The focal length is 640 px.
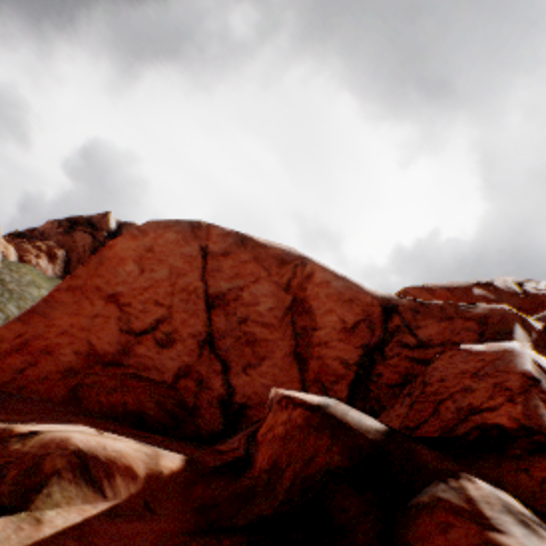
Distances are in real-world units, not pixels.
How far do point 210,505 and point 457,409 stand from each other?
6.66 metres

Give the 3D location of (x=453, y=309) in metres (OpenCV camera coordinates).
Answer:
(6.28, 1.47, 22.64)

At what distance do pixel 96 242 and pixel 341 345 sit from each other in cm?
5871

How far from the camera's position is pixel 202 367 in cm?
2368

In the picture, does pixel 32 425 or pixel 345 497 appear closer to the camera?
pixel 345 497

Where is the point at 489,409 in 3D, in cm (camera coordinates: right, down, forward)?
(509, 331, 1488)

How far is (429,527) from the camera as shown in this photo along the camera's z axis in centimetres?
1013

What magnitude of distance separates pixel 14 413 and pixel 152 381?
708cm

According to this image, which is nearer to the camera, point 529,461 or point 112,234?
point 529,461

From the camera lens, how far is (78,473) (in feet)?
38.6

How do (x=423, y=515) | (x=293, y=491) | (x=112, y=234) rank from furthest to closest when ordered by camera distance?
(x=112, y=234), (x=293, y=491), (x=423, y=515)

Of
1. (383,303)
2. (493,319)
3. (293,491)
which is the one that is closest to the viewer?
(293,491)

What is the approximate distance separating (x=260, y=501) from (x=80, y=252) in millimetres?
64693

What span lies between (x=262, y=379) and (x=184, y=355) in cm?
330

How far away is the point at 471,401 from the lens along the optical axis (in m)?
15.5

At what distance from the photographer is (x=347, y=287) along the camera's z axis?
23.7m

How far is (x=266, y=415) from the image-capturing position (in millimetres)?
14250

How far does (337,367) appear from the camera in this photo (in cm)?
2195

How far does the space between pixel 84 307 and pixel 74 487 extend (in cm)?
1413

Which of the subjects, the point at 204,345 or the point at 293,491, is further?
the point at 204,345

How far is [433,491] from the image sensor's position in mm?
11111

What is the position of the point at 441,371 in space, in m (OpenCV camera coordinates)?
(4.58, 2.81, 17.34)

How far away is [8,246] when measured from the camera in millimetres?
66256
